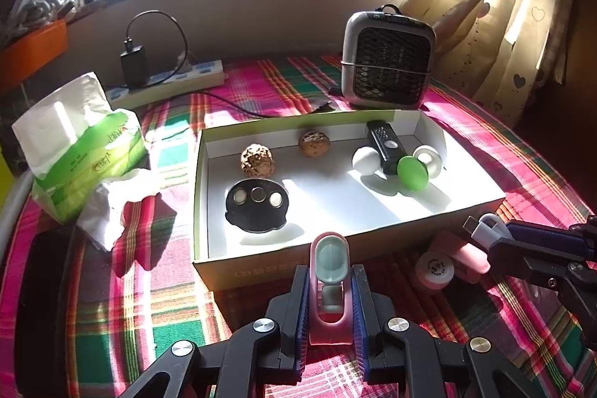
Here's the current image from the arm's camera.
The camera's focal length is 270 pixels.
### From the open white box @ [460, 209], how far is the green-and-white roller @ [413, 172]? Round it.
~6cm

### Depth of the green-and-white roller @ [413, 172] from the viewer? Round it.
~22cm

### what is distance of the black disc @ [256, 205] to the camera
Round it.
~19cm

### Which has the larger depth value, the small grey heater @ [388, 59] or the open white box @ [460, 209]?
the small grey heater

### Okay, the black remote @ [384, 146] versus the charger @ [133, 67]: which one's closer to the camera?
the black remote

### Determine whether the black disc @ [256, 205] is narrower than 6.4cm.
yes

